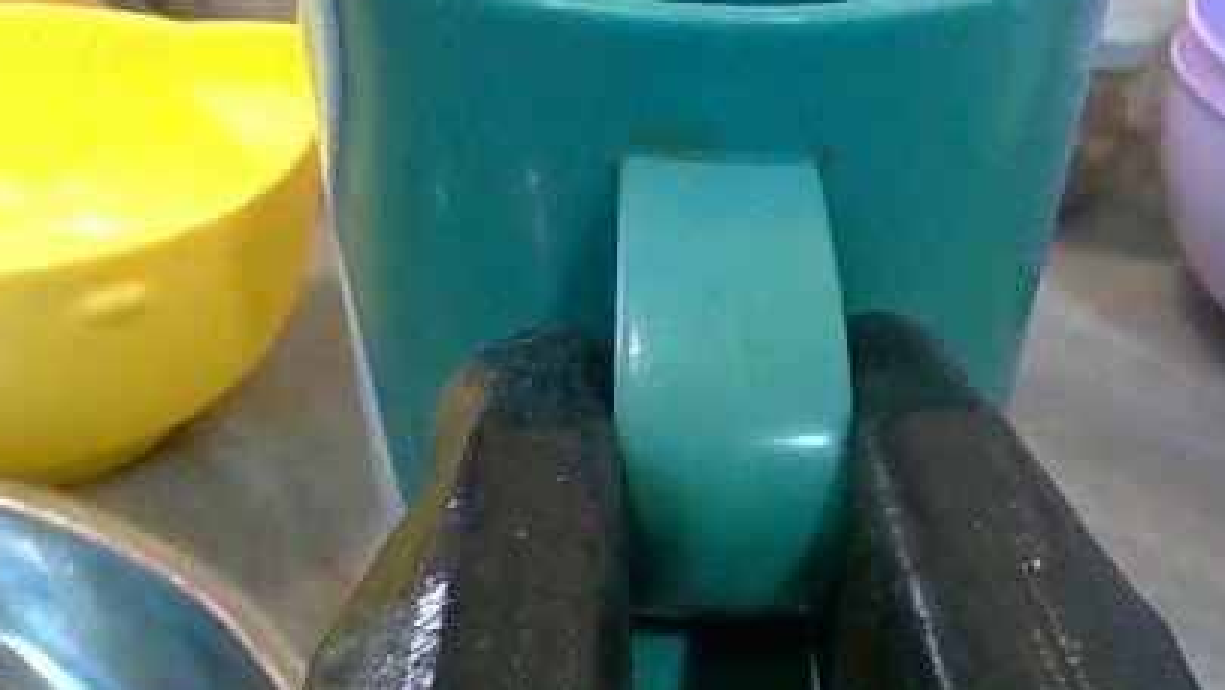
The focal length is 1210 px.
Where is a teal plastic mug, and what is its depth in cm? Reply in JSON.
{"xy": [694, 83], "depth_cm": 9.2}
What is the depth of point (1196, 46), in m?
0.276
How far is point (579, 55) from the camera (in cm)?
9.3
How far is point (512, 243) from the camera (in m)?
0.105
